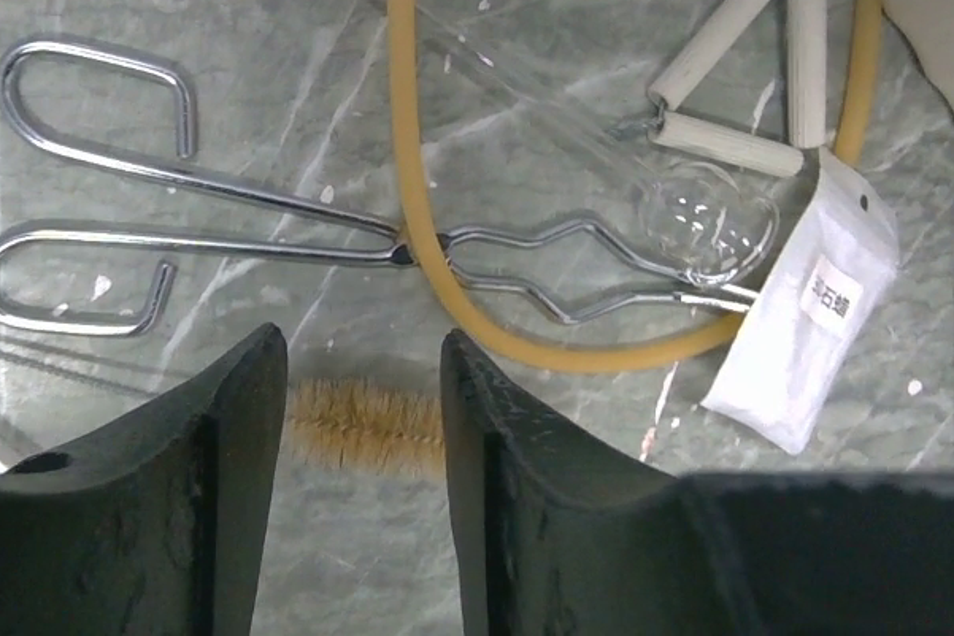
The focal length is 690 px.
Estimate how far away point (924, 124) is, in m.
0.25
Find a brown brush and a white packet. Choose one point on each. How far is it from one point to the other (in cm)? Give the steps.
Brown brush: at (365, 429), depth ≈ 20.4 cm
White packet: at (834, 272), depth ≈ 22.6 cm
Gap in the image plane ≈ 16.1 cm
Depth gap = 22.6 − 20.4 = 2.2 cm
Straight-line distance = √(gap in the image plane² + depth gap²) = √(16.1² + 2.2²) = 16.2 cm
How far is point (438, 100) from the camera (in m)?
0.20
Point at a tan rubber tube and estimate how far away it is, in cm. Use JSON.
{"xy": [656, 354], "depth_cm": 23.8}
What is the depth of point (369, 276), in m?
0.21
